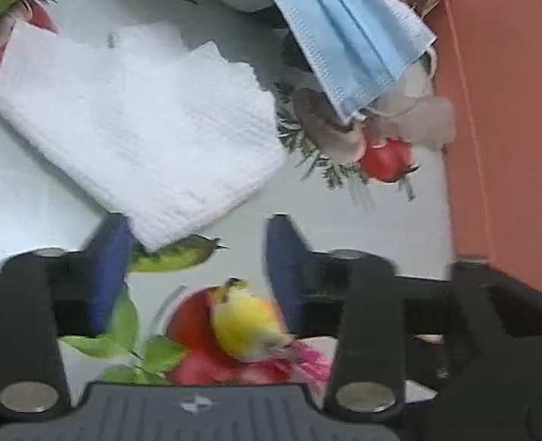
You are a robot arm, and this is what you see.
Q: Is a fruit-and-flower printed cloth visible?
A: Yes.
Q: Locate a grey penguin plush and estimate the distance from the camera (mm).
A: I can't find the grey penguin plush in this picture.
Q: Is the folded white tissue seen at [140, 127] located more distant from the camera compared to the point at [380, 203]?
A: No.
